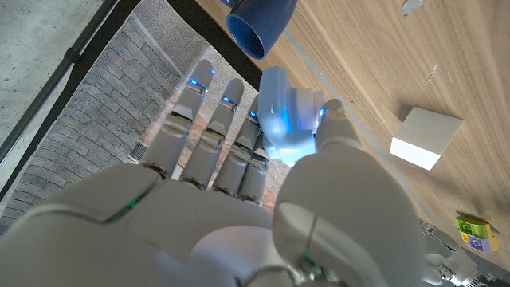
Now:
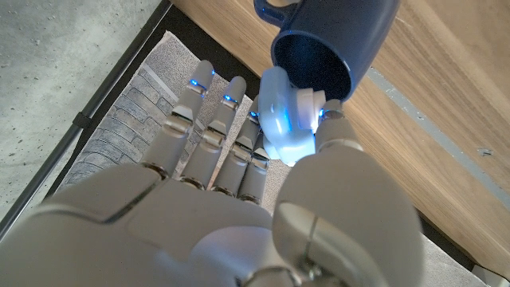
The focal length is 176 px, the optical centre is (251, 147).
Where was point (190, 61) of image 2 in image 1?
[170, 14]
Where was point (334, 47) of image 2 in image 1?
[252, 27]
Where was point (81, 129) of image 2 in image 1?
[72, 64]
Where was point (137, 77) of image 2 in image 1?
[126, 23]
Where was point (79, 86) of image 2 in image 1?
[62, 22]
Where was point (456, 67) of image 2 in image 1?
[328, 45]
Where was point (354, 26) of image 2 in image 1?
[264, 17]
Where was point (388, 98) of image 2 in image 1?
[306, 62]
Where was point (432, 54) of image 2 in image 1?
[317, 36]
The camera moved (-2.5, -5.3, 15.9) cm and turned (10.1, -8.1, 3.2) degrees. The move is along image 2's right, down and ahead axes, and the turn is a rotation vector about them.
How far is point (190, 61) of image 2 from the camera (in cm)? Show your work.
In image 1: (170, 14)
Lens distortion: small, but non-square pixels can throw off triangulation
Estimated depth ~ 40.0 cm
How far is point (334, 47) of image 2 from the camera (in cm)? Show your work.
In image 1: (252, 27)
Lens distortion: small, but non-square pixels can throw off triangulation
Estimated depth ~ 12.2 cm
